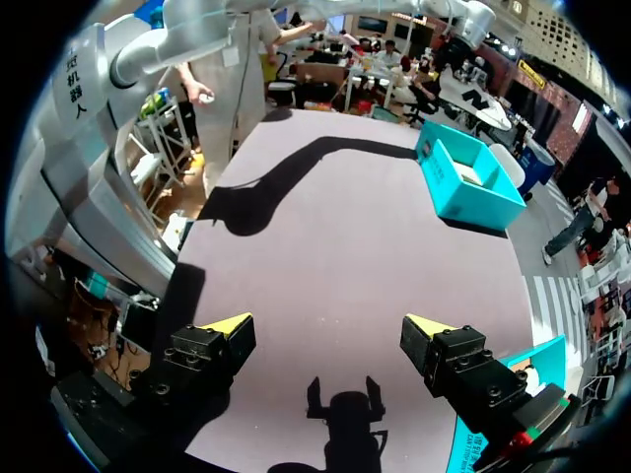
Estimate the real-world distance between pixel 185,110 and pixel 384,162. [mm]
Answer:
about 2321mm
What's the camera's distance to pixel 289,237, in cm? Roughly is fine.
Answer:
about 45cm
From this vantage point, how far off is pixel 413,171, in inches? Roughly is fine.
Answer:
about 25in
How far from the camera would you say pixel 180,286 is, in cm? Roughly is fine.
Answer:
about 36cm
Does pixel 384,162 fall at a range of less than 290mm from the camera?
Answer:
no
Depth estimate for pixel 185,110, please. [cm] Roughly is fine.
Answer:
about 154cm
